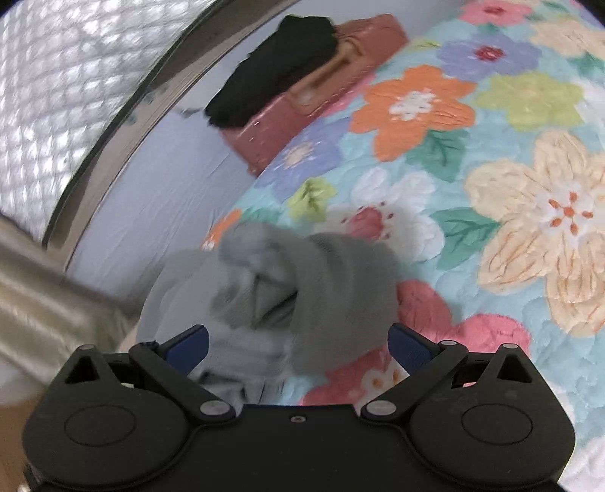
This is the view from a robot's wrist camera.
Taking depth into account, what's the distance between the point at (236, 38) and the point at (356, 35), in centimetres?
32.4cm
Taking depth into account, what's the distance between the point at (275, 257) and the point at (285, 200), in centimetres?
15.2cm
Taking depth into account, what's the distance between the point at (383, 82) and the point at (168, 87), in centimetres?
52.0cm
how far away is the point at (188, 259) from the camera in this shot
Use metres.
0.385m or so.
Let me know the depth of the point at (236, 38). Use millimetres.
Approximately 515mm.
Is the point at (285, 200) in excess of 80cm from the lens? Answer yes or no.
No.
